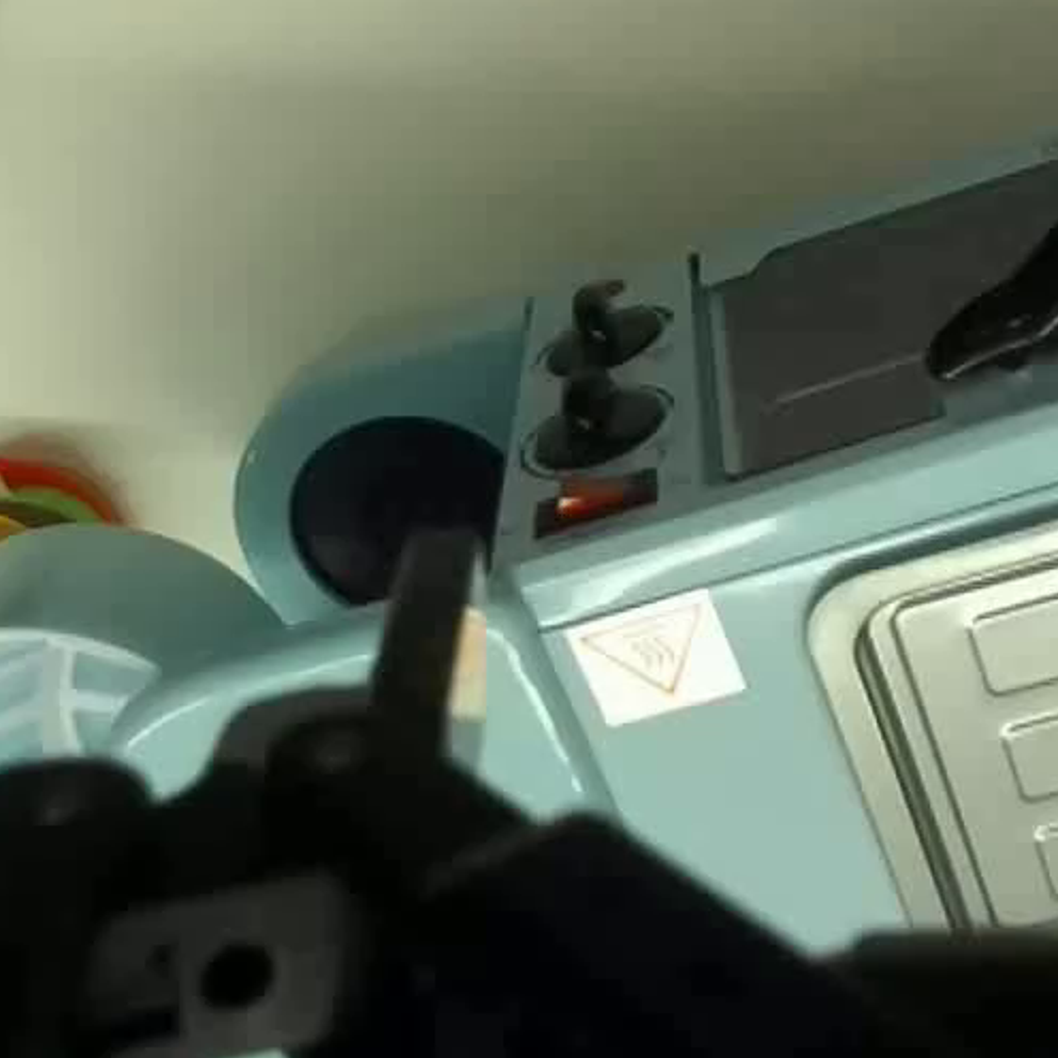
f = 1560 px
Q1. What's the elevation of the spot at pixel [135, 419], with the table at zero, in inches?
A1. approximately 0.0 inches

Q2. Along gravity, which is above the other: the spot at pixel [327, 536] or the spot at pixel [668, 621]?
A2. the spot at pixel [668, 621]

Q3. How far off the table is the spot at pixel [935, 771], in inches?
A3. approximately 8.0 inches

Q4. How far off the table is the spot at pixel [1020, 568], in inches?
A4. approximately 7.9 inches

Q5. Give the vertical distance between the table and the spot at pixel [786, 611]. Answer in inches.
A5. approximately 7.9 inches

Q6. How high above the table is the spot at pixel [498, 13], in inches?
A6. approximately 0.0 inches

